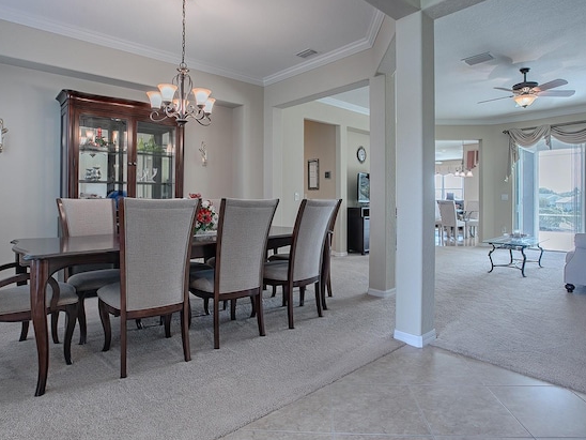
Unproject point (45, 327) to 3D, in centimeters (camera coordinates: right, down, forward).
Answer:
(-129, 56, 205)

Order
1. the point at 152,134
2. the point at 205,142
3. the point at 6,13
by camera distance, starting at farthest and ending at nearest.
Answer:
1. the point at 205,142
2. the point at 152,134
3. the point at 6,13

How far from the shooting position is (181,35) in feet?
13.0

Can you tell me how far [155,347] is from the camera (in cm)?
265

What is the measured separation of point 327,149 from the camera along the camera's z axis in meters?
6.94

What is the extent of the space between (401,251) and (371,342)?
68cm

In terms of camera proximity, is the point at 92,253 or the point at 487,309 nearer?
the point at 92,253

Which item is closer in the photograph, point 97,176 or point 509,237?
point 97,176

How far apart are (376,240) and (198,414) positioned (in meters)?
2.72

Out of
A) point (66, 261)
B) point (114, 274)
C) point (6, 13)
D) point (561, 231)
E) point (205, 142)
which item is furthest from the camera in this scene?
point (561, 231)

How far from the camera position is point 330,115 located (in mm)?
6490

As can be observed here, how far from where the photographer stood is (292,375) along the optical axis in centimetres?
222

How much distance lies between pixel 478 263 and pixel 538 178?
3105 millimetres

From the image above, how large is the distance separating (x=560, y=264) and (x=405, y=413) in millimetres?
5480

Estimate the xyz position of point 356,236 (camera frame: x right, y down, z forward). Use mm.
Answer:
(1185, 296, 7123)

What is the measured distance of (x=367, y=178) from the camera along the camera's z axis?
301 inches

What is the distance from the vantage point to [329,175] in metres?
6.96

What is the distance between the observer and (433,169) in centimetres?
270

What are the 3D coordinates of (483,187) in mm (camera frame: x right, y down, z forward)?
(4115, -692, 8184)

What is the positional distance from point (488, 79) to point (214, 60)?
3.82m

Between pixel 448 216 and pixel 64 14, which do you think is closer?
pixel 64 14

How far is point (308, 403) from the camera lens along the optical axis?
1.93 meters

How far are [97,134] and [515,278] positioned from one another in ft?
17.1
